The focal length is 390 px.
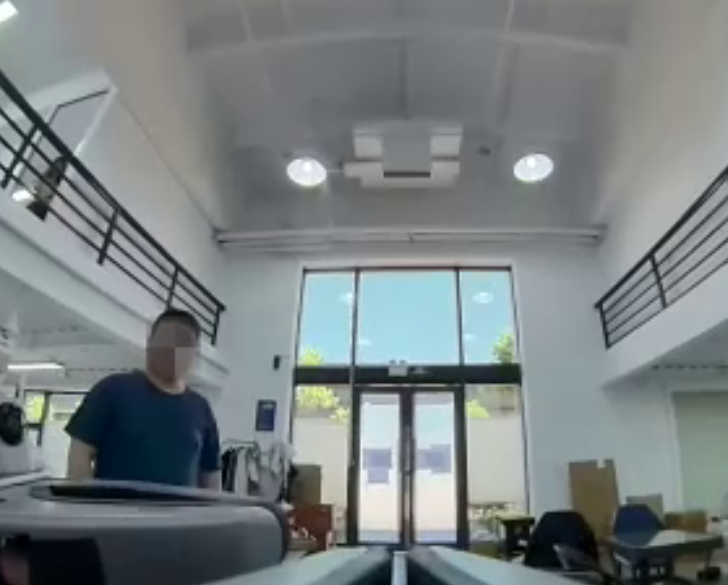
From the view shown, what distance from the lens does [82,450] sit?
1.314 meters

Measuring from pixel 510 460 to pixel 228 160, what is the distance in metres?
5.908

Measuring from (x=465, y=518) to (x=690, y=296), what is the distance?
3.756 meters

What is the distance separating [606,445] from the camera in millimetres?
4399

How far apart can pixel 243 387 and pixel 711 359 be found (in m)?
6.262

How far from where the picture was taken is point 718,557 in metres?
2.257

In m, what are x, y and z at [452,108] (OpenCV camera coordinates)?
(1.120, -2.440, 4.963)

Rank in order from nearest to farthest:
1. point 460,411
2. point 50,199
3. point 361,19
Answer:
1. point 50,199
2. point 361,19
3. point 460,411

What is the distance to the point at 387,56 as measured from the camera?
4424 mm

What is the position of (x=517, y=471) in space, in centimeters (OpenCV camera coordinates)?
(204.5, 235.0, 462.8)

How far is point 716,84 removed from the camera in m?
2.798

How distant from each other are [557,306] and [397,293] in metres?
2.381

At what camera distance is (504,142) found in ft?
17.465

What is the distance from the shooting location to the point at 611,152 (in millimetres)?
4835

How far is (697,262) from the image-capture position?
3.224 m

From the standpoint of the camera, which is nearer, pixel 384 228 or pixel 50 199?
pixel 50 199

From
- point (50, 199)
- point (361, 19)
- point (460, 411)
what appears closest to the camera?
point (50, 199)

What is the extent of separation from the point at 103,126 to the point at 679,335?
247.40 inches

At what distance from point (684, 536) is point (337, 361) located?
4.509 m

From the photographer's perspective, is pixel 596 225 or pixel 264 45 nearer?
pixel 264 45

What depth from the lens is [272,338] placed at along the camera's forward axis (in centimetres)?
555.2

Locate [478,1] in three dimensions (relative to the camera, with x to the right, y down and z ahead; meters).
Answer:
(1.151, -3.171, 3.744)

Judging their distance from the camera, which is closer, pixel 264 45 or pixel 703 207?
pixel 703 207
